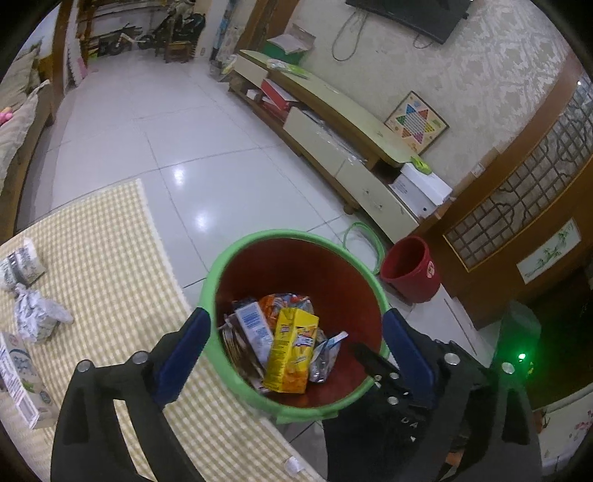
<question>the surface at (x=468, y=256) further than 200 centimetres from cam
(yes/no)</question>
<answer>no</answer>
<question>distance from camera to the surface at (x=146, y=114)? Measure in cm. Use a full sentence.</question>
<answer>The depth of the surface at (x=146, y=114) is 105.5 centimetres.</answer>
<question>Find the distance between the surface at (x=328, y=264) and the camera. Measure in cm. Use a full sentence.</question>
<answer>The surface at (x=328, y=264) has a depth from the camera of 35.2 centimetres.</answer>
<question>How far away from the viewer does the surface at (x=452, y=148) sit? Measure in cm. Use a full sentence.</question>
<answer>The surface at (x=452, y=148) sits 94.5 centimetres from the camera.</answer>
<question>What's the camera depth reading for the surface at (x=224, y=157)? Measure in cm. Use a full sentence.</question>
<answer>The image puts the surface at (x=224, y=157) at a depth of 106.9 centimetres.</answer>
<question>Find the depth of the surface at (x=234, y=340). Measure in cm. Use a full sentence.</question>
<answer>The surface at (x=234, y=340) sits 32.7 centimetres from the camera.</answer>
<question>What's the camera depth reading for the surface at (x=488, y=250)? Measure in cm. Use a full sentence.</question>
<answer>The depth of the surface at (x=488, y=250) is 93.2 centimetres.</answer>
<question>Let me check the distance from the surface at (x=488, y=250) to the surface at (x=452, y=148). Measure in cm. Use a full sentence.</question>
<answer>The vector from the surface at (x=488, y=250) to the surface at (x=452, y=148) has a length of 59.4 centimetres.</answer>
